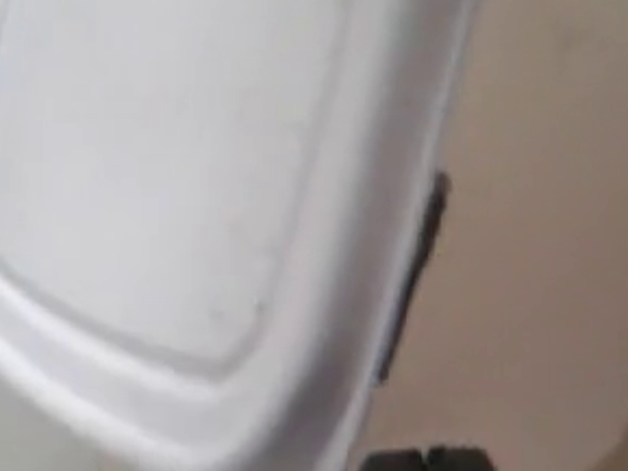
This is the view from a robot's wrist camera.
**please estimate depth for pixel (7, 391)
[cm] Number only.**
26.0

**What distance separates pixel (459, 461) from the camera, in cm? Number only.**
11.1

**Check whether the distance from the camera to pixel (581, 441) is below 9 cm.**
no

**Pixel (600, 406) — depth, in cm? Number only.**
15.7

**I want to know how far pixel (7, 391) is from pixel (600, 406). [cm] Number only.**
15.5

